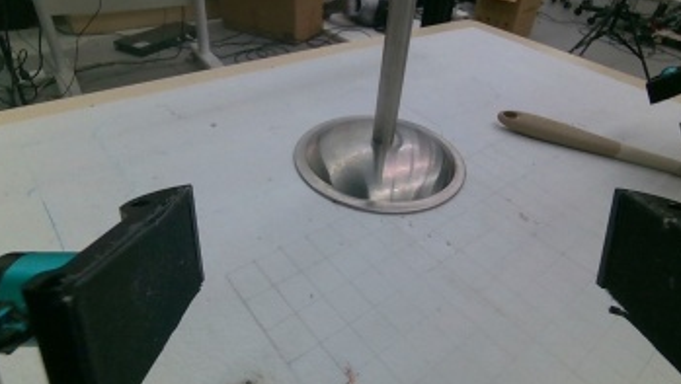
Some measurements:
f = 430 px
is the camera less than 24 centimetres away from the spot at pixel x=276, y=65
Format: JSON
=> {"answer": false}
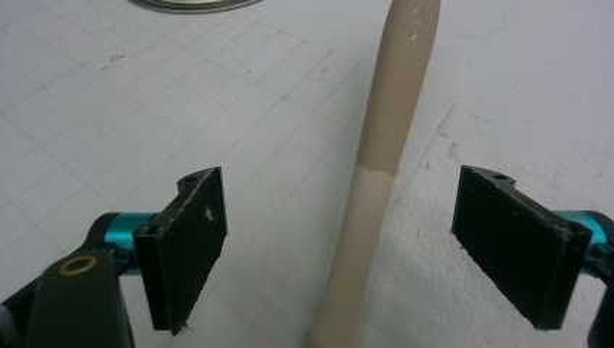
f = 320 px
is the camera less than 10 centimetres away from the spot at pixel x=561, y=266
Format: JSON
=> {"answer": true}
